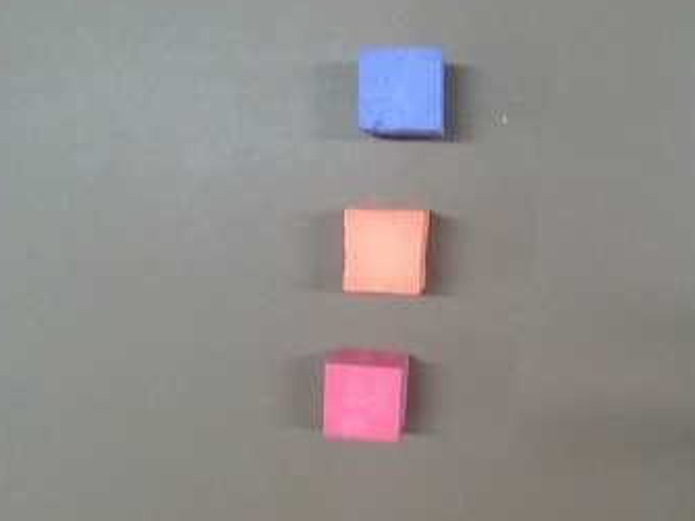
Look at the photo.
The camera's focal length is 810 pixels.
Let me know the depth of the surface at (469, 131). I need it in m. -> 0.650 metres
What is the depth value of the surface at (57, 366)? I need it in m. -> 0.721 metres
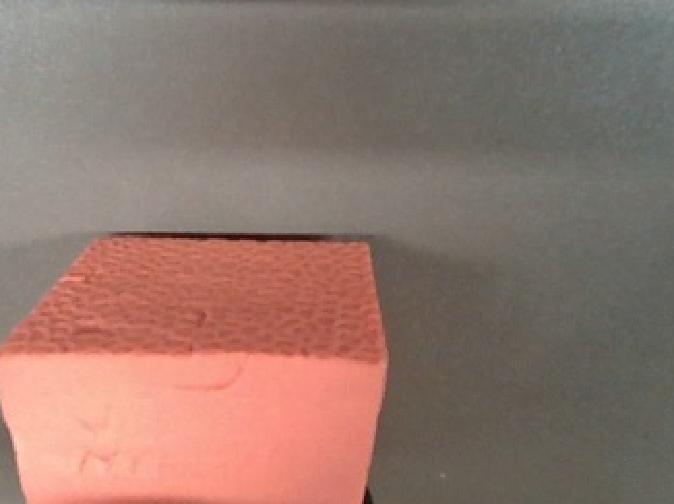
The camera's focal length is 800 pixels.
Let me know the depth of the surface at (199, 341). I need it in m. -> 0.123 metres
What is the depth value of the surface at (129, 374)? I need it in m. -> 0.118 metres
